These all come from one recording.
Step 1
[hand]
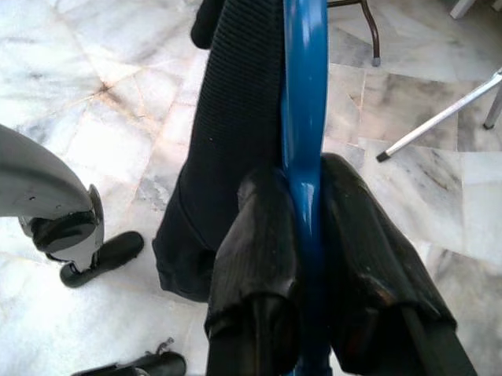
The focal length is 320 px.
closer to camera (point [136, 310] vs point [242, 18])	Point [242, 18]
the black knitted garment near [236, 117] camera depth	9.7 centimetres
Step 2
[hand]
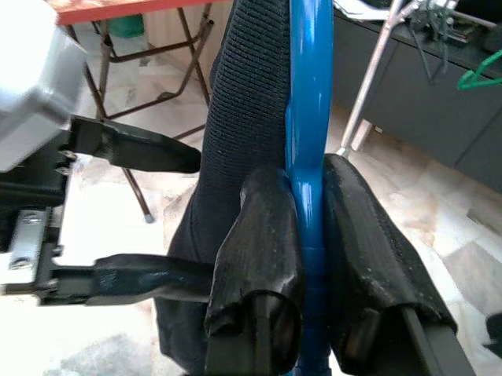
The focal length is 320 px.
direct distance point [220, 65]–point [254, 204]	4.9 centimetres
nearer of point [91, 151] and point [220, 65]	Point [220, 65]
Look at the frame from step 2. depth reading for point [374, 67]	97.5 centimetres
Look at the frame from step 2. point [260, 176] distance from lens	8.2 centimetres
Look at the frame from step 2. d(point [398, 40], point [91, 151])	110.5 centimetres
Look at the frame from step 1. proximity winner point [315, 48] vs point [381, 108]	Point [315, 48]
